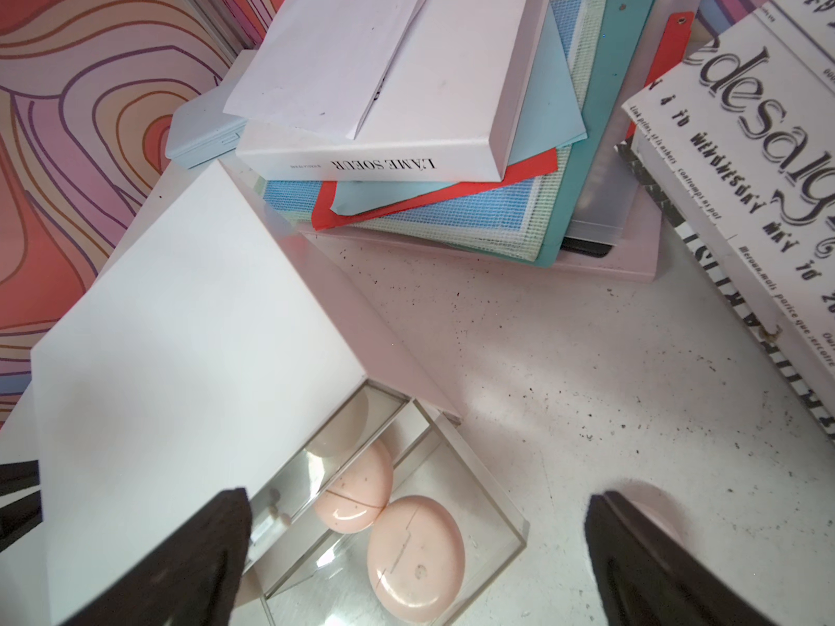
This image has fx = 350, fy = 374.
Query: Where's the newspaper-printed box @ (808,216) relative to you, gripper frame, all three ways? Answer in millimeters.
Result: Right by 181 mm; up by 51 mm; forward by 107 mm
Query: What's the z-distance of the white book from the camera? Answer in millimeters.
Result: Roughly 286 mm
Query: How do I reposition the tool tip sideways and up or down so it's aimed at the white book? Answer in millimeters.
Result: Left by 39 mm; up by 62 mm
